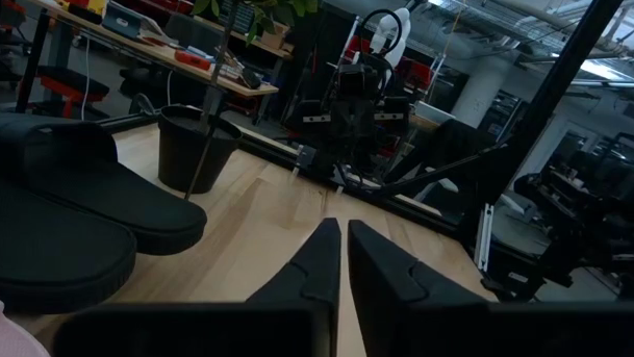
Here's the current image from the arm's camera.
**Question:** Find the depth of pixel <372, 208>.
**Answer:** 0.8 metres

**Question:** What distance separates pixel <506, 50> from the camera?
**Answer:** 4.6 metres

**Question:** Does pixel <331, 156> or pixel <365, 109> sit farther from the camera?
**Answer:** pixel <331, 156>

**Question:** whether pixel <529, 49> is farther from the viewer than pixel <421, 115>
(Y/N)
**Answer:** Y

